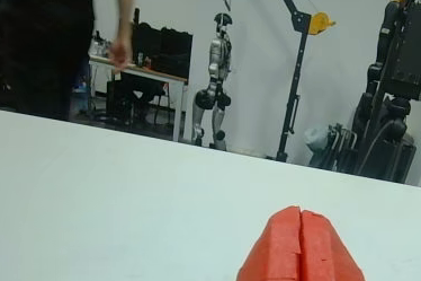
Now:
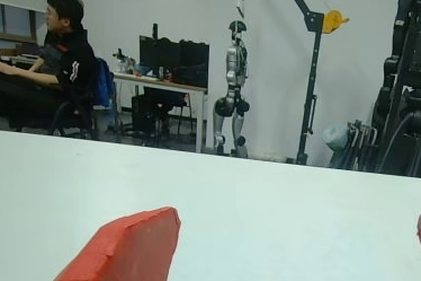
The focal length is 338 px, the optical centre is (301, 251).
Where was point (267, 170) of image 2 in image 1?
[250, 166]
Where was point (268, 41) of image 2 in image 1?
[253, 36]
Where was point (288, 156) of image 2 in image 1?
[268, 154]
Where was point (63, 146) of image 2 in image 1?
[35, 125]
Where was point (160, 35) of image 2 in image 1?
[141, 20]
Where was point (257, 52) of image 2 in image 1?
[241, 47]
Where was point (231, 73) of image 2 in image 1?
[214, 66]
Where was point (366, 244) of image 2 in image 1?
[350, 245]
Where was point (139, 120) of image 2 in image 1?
[113, 106]
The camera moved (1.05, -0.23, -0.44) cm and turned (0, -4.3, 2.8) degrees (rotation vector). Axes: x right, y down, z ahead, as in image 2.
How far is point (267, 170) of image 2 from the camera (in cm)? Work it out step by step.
Match in image 1: (250, 166)
Lens distortion: small
Corrected for the turn = (250, 166) rotated by (0, 4.3, -2.8) degrees = (272, 169)
Disparity in x = 272 − 267 = 5 px, too small to triangulate
Depth ≈ 67.0 cm
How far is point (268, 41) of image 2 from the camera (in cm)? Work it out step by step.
Match in image 1: (253, 36)
Lens distortion: small
Corrected for the turn = (253, 36) rotated by (0, 4.3, -2.8) degrees = (268, 40)
Disparity in y = 40 − 41 = -1 px, too small to triangulate
Depth ≈ 359.9 cm
